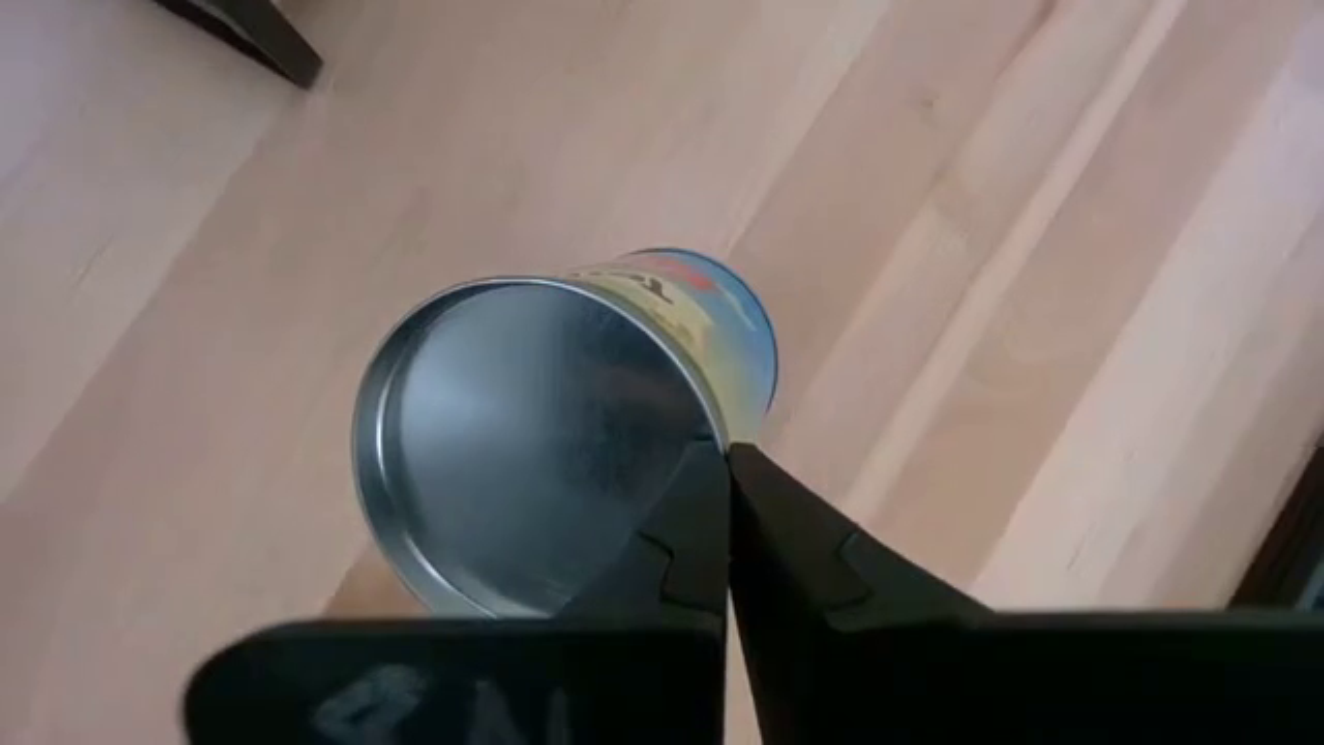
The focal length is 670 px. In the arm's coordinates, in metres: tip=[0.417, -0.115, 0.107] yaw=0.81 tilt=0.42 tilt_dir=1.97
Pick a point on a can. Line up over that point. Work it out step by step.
Can: at (549, 381)
Spot straight below the gripper: (634, 433)
Offset right in the image ~ -0.029 m
Offset up in the image ~ 0.016 m
Image right, in the arm's axes = (cos(yaw), sin(yaw)) = (cos(0.81), sin(0.81)) = (0.689, 0.724)
Image up, in the arm's axes = (-sin(yaw), cos(yaw)) = (-0.724, 0.689)
Move = offset right * image right + offset up * image up = -0.029 * (0.689, 0.724) + 0.016 * (-0.724, 0.689) = (-0.032, -0.010) m
New position = tip + move = (0.417, -0.115) + (-0.032, -0.010) = (0.385, -0.125) m
Length of the move = sqrt((-0.032)**2 + (-0.010)**2) = 0.034 m
Lined up before the move (within 0.02 m)? 0.034 >= 0.02, so no
